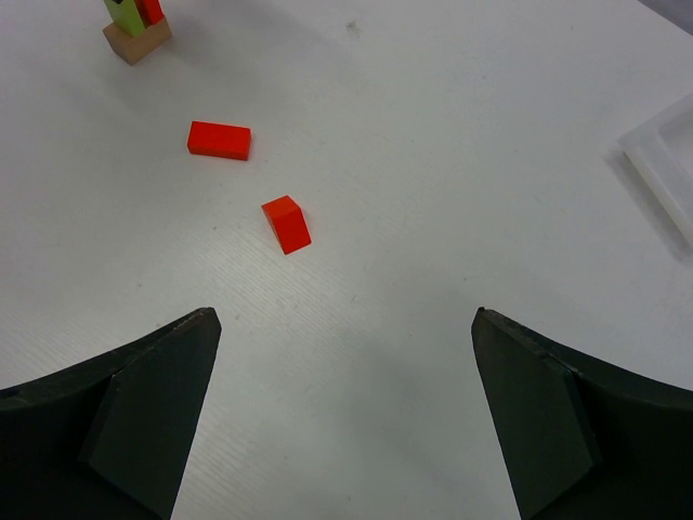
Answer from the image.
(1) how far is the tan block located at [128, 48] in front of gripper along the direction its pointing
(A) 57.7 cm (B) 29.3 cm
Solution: B
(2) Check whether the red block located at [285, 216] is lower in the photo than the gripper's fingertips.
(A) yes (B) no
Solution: B
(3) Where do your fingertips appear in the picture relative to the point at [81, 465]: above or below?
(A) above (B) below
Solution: A
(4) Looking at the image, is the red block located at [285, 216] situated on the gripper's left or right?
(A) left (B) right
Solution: A
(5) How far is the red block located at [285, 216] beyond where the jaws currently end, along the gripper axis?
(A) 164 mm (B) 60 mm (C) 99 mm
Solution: A
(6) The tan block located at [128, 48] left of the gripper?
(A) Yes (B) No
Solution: A
